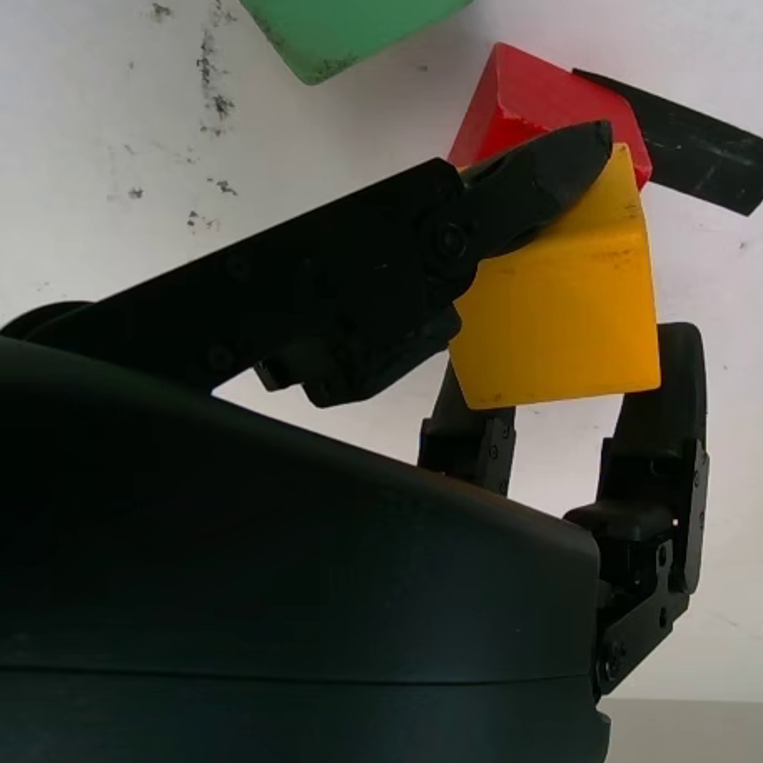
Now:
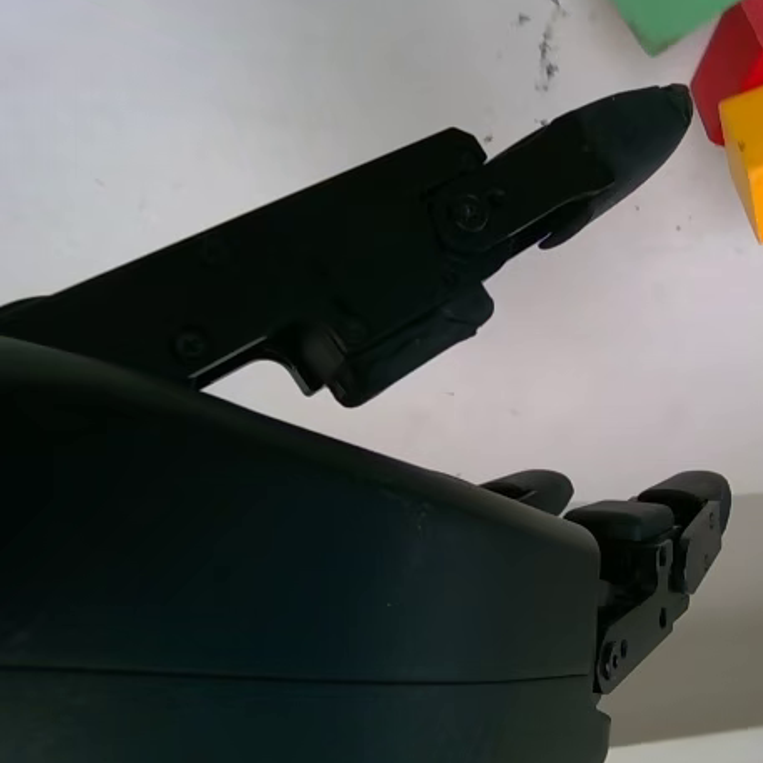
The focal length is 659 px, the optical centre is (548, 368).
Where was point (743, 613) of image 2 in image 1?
out of view
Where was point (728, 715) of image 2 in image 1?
out of view
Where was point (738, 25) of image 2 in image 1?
[488, 85]
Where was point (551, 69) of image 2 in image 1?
[223, 104]
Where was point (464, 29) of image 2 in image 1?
[56, 2]
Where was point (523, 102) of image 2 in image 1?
[184, 148]
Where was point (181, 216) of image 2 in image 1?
out of view
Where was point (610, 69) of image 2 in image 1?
[318, 123]
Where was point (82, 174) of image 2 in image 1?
out of view
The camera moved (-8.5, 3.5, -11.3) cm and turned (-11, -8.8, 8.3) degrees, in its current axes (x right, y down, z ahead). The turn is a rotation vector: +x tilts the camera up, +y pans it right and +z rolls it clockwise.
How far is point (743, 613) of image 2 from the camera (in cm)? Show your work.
Match in image 1: out of view, so can't triangulate
Depth by eye ≈ 100.2 cm
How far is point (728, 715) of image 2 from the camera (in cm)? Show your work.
Match in image 1: out of view, so can't triangulate
Depth by eye ≈ 92.8 cm
